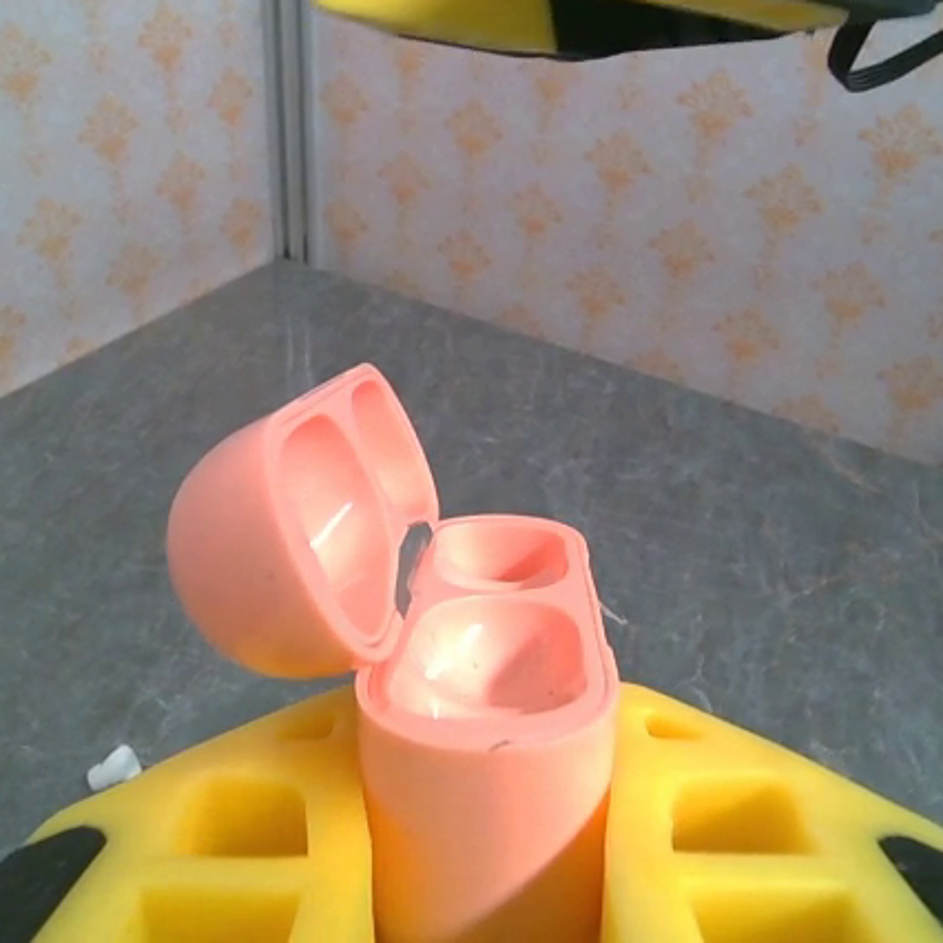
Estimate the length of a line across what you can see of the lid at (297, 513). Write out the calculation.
Physical span ~ 2.0 cm
Edge pixels: (248, 425), (379, 659)
Apparent span = sqrt((379 - 248)**2 + (659 - 425)**2) = 268 px
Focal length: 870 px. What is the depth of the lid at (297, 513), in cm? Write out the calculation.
Depth = focal length * physical span / apparent span = 870 * 2.0 / 268 = 6.5 cm
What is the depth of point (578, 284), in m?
0.815
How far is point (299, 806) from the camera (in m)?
0.068
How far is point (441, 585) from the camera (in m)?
0.084
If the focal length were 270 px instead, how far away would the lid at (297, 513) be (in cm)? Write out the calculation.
Depth = focal length * physical span / apparent span = 270 * 2.0 / 268 = 2.0 cm
